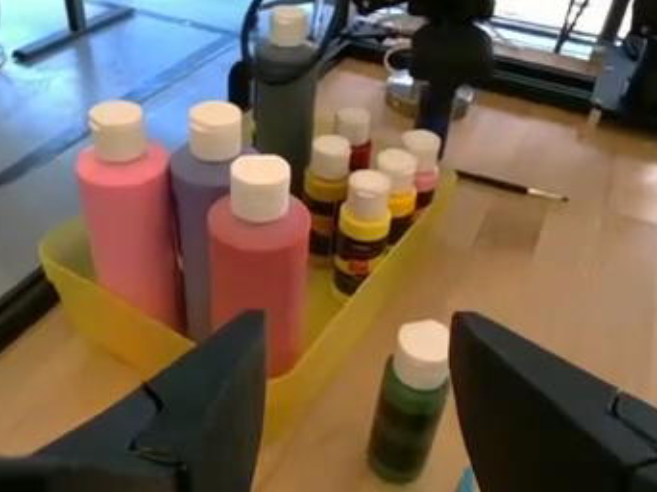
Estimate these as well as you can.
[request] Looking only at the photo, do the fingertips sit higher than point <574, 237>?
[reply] No.
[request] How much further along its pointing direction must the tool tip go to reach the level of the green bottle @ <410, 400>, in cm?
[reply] I'd say 15.7 cm.
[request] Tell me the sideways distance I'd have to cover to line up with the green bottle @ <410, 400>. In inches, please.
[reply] Should be 1.7 in to the right.
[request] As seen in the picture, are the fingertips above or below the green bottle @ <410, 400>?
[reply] In the picture, the fingertips are above the green bottle @ <410, 400>.
